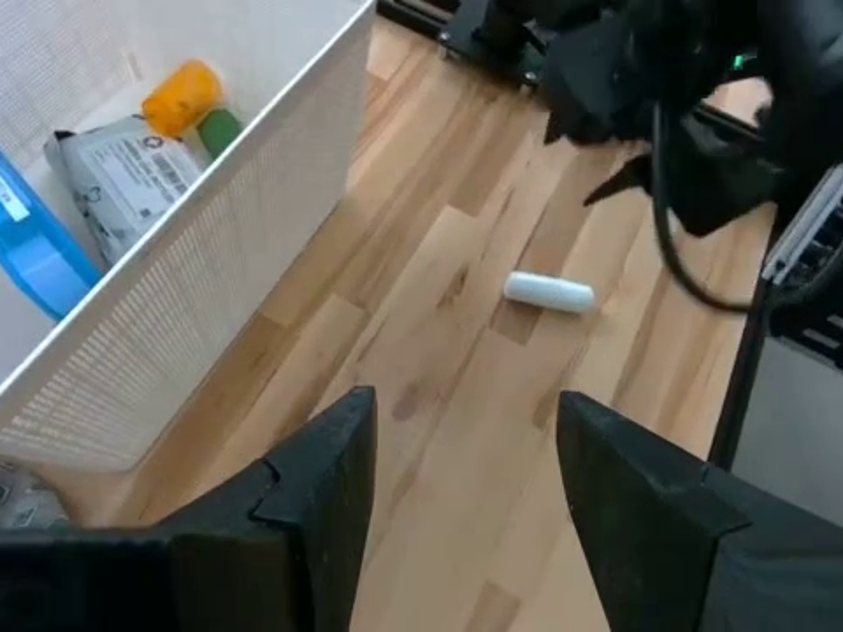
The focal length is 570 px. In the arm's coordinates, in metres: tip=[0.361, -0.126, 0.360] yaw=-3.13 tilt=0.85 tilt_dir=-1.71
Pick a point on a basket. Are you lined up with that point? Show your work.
Basket: at (36, 388)
Going straight down, the gripper lands at: (359, 570)
Offset right in the picture: about -0.161 m
Offset up in the picture: about 0.059 m
Picture right, in the arm's axes = (cos(yaw), sin(yaw)) = (cos(-3.13), sin(-3.13)) = (-1.000, -0.012)
Picture up, in the arm's axes = (-sin(yaw), cos(yaw)) = (0.012, -1.000)
Move = offset right * picture right + offset up * picture up = -0.161 * (-1.000, -0.012) + 0.059 * (0.012, -1.000) = (0.162, -0.057) m
Goal = tip + move = (0.361, -0.126) + (0.162, -0.057) = (0.523, -0.183) m
Distance to move = sqrt(0.162^2 + (-0.057)^2) = 0.172 m
Lined up (within 0.02 m)? 0.172 >= 0.02, so no
